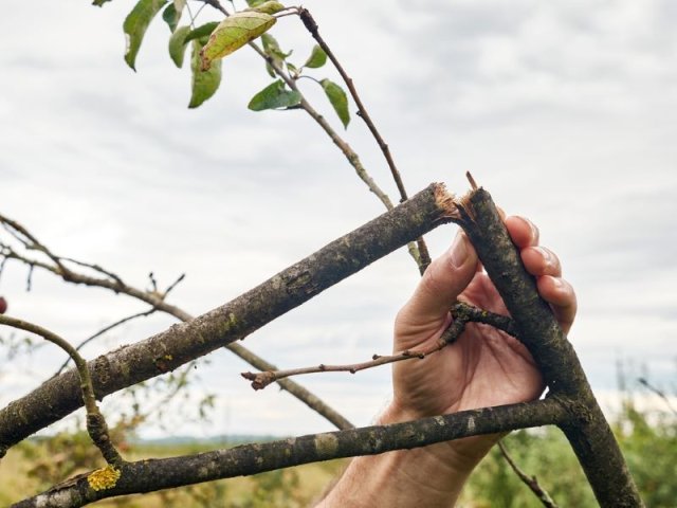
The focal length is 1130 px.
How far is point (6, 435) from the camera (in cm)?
69.7
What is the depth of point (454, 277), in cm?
76.0
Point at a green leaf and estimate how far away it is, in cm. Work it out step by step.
Location: (235, 34)
Edge pixels: (202, 56), (269, 14)
Apparent size = sqrt((269 - 202)^2 + (56 - 14)^2) = 79 px
Actual size ≈ 4.7 cm
Depth = focal length * actual size / apparent size = 1130 * 4.7 / 79 = 67.2 cm
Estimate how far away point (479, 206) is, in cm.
72.0
